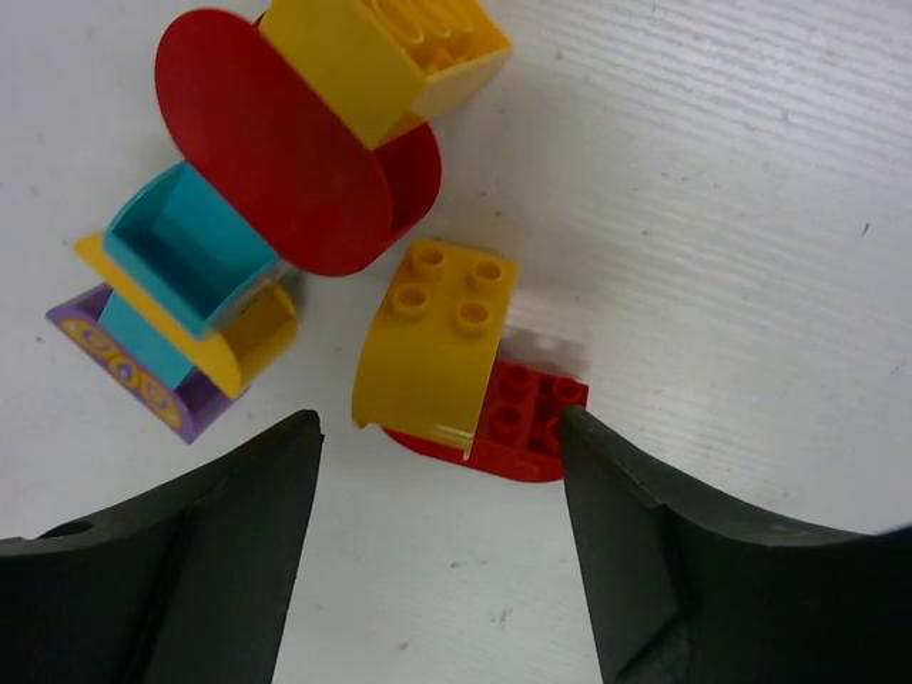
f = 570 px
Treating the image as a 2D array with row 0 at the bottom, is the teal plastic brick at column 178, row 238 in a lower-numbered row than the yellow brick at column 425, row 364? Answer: no
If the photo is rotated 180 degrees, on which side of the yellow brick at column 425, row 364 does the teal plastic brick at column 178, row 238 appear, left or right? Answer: right
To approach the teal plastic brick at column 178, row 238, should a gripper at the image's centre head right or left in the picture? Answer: left
